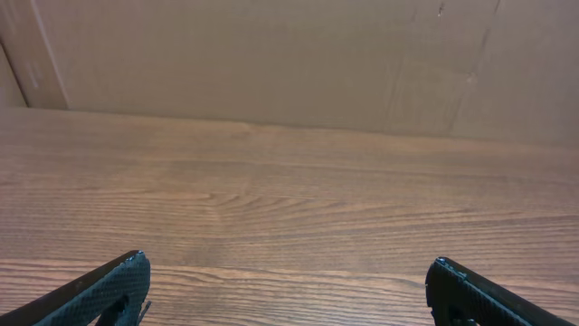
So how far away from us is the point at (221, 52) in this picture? 54.7 centimetres
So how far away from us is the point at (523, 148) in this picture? 61.7 centimetres
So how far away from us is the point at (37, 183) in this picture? 38.5 centimetres
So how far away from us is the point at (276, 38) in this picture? 53.5 centimetres
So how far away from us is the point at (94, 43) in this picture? 54.0 centimetres
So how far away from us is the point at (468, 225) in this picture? 38.3 centimetres
